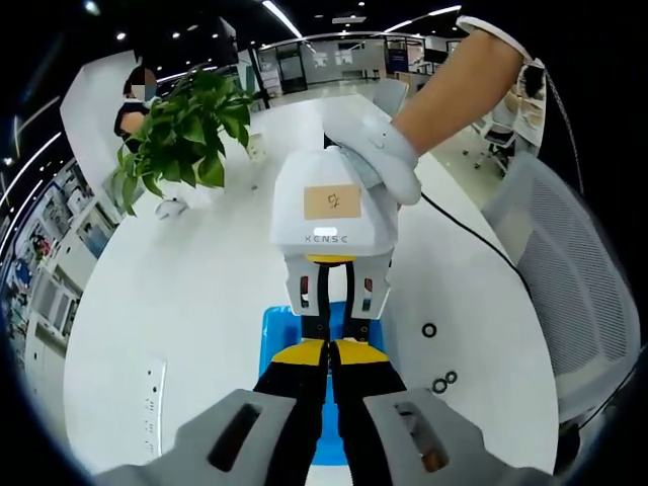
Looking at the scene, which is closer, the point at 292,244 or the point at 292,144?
the point at 292,244

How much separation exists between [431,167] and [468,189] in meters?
1.388

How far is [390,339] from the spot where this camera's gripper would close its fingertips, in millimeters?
143

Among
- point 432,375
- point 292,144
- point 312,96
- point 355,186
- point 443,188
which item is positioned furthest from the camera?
point 312,96

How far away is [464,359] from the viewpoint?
190mm

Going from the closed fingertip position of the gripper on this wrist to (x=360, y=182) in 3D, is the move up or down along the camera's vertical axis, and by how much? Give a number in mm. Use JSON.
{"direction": "up", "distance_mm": 88}

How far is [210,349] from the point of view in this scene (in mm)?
240

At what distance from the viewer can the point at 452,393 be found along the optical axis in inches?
6.57

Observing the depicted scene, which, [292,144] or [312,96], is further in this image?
[312,96]

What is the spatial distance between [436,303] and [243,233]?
1.151 feet

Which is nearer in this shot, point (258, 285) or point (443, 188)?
point (258, 285)

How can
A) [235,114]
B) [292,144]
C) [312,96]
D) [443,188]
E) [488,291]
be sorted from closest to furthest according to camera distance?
[488,291]
[235,114]
[443,188]
[292,144]
[312,96]

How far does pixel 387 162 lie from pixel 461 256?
27.0 centimetres

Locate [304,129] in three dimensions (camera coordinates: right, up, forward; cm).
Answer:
(-9.7, 46.8, 77.2)

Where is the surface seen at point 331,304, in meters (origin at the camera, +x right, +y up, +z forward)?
(0.004, -0.061, 0.216)

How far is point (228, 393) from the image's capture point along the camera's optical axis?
19.8 centimetres

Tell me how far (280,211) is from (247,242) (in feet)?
0.980

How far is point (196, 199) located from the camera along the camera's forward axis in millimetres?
472

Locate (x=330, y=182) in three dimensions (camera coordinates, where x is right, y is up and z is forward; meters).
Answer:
(0.001, 0.029, 0.097)

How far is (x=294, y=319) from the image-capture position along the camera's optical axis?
23.7 centimetres

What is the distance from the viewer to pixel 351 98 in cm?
114.6

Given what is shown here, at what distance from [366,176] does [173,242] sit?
0.495 metres

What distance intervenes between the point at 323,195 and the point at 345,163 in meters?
0.020

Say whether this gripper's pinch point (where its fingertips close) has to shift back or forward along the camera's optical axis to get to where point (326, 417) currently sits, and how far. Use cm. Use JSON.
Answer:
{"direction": "forward", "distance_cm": 5.8}

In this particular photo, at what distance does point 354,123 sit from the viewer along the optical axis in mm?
93

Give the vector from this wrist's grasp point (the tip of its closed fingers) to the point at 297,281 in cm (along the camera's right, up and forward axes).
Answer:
(-2.8, 2.9, 5.3)

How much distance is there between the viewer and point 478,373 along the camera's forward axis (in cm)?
17.3
